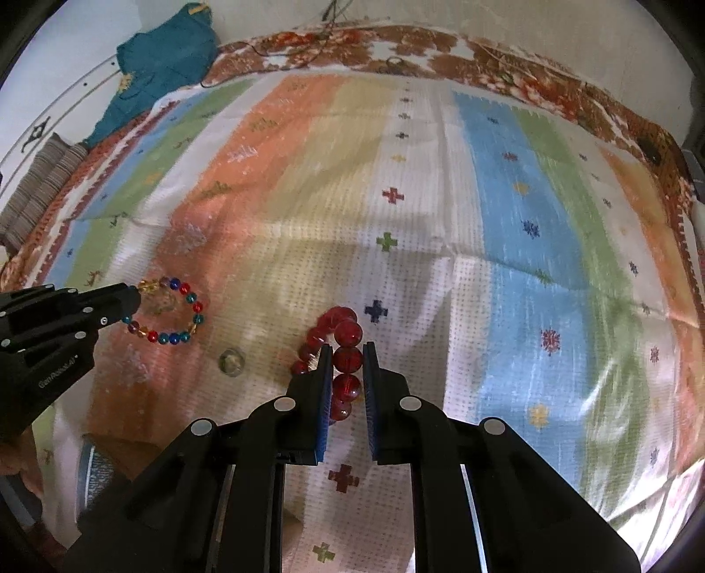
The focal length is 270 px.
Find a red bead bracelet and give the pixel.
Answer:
[346, 335]

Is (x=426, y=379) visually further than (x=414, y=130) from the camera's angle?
No

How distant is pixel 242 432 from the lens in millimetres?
62

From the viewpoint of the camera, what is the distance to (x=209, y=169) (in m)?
0.278

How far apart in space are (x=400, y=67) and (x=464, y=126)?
0.908 ft

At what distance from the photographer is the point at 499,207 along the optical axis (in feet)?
0.754

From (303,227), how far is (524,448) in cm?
21.4

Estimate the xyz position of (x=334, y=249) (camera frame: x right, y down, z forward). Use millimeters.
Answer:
(-14, -31, 212)

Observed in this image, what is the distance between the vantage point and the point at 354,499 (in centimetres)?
13.0

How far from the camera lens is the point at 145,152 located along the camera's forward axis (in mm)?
333

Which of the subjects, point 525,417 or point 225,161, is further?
point 225,161

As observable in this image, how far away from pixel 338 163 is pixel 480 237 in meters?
0.160

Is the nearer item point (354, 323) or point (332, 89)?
point (354, 323)

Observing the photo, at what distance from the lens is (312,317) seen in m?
0.189

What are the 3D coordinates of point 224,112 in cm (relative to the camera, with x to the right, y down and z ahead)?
(-21.5, -29.6, 34.9)

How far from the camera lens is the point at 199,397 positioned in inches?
6.47

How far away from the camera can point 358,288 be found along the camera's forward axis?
0.643ft

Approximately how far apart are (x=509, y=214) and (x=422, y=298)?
5.33 inches
